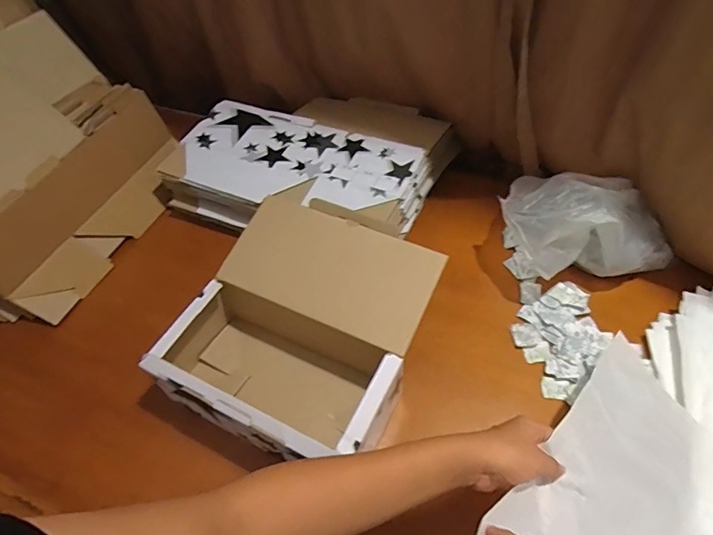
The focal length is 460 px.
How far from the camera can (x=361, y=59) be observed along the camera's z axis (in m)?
0.879

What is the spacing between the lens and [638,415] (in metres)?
0.513

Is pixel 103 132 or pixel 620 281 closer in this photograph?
pixel 620 281

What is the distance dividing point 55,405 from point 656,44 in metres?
0.914

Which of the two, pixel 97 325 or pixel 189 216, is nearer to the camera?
pixel 97 325

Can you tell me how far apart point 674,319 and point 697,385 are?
9.6 centimetres

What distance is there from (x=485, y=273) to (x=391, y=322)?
9.32 inches

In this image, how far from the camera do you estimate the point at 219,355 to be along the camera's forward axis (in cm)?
68.2

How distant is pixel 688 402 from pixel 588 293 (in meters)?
0.188

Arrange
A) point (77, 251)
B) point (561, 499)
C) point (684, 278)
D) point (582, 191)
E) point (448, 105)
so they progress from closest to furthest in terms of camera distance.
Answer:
point (561, 499), point (582, 191), point (684, 278), point (77, 251), point (448, 105)

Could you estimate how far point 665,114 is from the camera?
58.0cm

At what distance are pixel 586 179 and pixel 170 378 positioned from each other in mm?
633

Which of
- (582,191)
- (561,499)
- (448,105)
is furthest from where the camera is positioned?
(448,105)

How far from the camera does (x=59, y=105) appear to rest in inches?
32.29

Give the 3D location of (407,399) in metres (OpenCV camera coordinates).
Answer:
(0.070, 0.180, 0.627)

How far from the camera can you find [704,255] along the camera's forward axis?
0.644 meters

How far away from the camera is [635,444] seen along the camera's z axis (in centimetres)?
49.3

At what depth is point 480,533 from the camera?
377 mm

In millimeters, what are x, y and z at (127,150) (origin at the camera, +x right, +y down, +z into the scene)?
(-432, -222, 869)

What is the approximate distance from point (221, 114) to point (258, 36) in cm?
16.6

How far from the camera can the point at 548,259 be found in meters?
0.651

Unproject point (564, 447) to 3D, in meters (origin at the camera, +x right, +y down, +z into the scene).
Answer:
(0.205, 0.177, 0.454)

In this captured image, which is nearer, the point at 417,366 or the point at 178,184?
the point at 417,366
